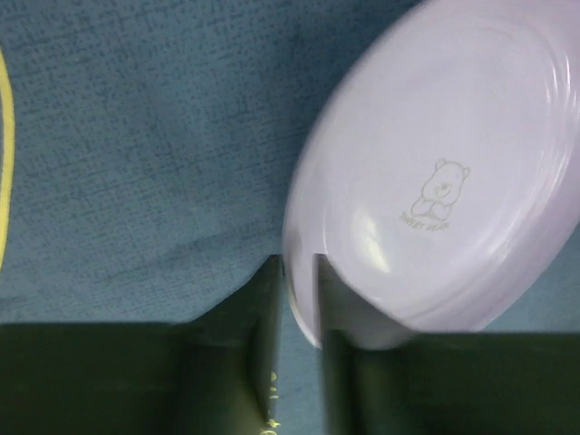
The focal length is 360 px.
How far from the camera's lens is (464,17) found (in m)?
0.148

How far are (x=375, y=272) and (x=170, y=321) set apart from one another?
124mm

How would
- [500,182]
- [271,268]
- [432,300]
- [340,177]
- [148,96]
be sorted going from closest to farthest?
[271,268], [148,96], [340,177], [500,182], [432,300]

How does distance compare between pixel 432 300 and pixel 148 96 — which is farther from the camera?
pixel 432 300

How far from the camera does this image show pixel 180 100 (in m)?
0.153

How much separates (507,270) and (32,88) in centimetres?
27.1

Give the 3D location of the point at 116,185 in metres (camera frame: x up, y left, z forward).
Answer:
(0.015, 0.083, 0.164)

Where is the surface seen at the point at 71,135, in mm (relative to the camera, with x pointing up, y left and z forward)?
(36, 96, 151)

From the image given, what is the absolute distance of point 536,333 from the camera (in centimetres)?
3.4

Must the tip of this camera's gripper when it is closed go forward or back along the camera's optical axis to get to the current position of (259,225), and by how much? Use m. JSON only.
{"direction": "forward", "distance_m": 0.040}

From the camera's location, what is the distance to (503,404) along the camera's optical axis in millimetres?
29

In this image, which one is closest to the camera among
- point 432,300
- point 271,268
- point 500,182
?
point 271,268

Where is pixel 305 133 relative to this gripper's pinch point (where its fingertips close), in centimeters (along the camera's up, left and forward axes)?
(6.0, -0.4, 2.1)

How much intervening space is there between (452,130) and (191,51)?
0.127 metres

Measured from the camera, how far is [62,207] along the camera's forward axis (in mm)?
164

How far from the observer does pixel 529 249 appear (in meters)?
0.223

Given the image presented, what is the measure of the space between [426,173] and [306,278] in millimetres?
84

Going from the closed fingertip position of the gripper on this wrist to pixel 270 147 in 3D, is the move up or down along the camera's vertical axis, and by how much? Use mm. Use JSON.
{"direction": "up", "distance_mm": 53}

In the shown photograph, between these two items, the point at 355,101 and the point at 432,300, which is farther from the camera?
the point at 432,300

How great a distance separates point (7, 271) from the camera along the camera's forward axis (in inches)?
6.81

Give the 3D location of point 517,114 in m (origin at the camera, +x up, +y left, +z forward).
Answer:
(0.053, -0.114, 0.178)

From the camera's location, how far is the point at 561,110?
0.598 ft

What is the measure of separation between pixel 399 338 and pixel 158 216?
0.163 m

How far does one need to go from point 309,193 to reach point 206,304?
0.306 ft

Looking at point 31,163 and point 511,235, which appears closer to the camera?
point 31,163

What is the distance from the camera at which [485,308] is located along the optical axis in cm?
23.3

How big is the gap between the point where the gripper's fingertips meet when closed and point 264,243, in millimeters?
50
